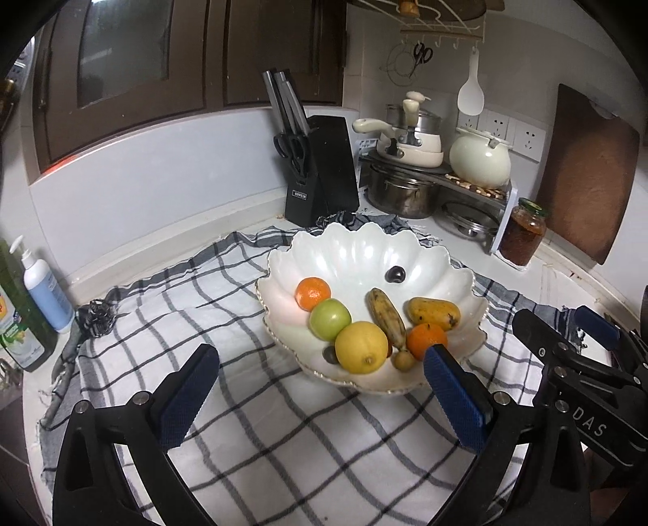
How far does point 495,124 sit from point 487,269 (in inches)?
15.80

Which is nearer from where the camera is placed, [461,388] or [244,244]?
[461,388]

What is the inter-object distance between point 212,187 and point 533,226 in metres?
0.681

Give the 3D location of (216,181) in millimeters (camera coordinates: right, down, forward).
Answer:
(-205, -183, 434)

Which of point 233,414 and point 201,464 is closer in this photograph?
point 201,464

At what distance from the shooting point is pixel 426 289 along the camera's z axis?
1.169ft

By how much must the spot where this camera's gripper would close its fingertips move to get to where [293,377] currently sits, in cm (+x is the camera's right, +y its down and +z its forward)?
(-3.1, 7.9, 12.9)

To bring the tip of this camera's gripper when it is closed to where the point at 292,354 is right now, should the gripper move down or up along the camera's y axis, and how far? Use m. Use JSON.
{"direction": "down", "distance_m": 0.037}

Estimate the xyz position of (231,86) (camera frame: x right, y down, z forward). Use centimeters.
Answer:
(-18.9, -39.8, 38.9)

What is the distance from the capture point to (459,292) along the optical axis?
31.3 cm

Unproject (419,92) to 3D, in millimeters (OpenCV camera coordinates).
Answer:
(281, -521, 529)

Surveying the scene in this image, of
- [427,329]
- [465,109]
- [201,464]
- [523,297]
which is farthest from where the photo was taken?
[465,109]

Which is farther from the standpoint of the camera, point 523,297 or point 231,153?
point 231,153

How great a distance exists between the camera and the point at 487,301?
0.255 m

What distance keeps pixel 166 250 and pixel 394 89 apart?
71.0 cm

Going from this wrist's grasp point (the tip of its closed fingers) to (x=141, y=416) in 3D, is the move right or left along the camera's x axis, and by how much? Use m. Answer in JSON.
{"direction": "left", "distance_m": 0.056}

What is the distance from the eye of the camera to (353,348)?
0.223 meters

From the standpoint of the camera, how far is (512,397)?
220 mm

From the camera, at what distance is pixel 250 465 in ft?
0.580

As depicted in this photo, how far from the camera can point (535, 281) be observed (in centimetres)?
41.6

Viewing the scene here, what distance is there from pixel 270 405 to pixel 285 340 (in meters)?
0.073

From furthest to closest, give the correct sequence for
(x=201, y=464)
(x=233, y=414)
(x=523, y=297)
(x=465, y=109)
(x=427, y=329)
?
(x=465, y=109)
(x=523, y=297)
(x=427, y=329)
(x=233, y=414)
(x=201, y=464)

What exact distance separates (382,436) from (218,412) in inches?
6.67

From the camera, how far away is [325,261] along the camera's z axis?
0.381 meters

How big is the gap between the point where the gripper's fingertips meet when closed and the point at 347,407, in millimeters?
148

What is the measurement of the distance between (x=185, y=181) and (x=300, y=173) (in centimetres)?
22.5

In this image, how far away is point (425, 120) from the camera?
18.28 inches
